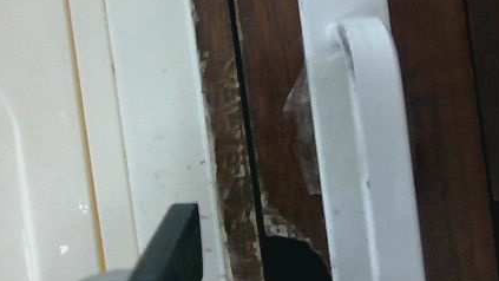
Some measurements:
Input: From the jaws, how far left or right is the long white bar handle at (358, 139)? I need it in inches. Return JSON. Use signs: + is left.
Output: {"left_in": 0.1}
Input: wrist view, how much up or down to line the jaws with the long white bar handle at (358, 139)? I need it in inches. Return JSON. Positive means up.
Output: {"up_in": 0.8}
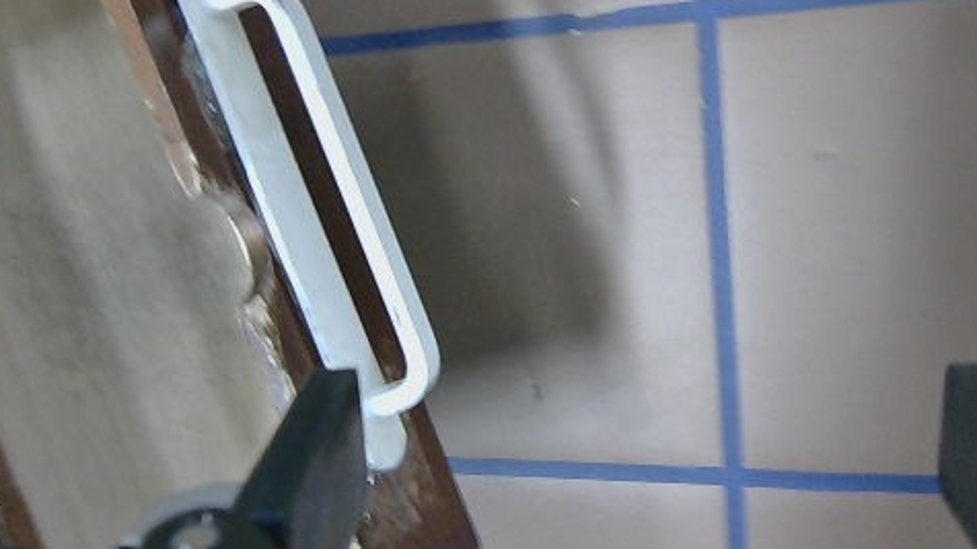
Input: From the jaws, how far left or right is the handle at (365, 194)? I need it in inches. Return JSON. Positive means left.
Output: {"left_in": 3.6}
